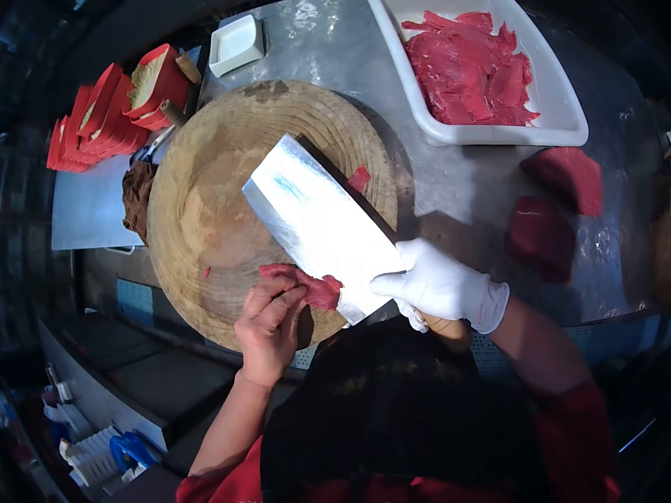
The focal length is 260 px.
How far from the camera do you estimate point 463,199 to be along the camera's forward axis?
0.386 m

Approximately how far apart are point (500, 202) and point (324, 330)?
1.161 feet

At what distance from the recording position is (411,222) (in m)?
0.405

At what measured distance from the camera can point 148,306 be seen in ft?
4.577

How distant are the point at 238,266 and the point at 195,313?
0.112 meters

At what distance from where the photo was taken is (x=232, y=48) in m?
0.425

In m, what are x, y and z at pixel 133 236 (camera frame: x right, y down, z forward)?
(-0.494, -0.038, 0.491)

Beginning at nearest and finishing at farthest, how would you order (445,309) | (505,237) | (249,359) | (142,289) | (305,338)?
(445,309)
(249,359)
(305,338)
(505,237)
(142,289)

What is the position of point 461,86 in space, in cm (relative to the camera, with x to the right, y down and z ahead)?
(20.4, -25.7, 30.8)

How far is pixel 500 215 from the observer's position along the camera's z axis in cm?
37.0

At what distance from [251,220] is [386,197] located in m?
0.177

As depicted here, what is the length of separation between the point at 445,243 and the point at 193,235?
396mm

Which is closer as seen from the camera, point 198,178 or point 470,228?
point 198,178

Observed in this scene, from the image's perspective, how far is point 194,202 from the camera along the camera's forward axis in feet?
1.139

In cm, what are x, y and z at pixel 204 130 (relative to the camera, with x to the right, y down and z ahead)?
(-20.5, -19.7, 34.2)

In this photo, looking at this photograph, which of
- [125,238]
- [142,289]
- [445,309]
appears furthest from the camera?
[142,289]

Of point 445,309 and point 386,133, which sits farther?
point 386,133

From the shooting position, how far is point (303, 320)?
32.3cm

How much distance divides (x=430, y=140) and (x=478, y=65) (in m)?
0.161

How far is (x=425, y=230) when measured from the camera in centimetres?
40.2

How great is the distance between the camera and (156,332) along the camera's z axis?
1.374 m

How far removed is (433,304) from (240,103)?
37.7 centimetres

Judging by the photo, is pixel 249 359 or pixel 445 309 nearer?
pixel 445 309
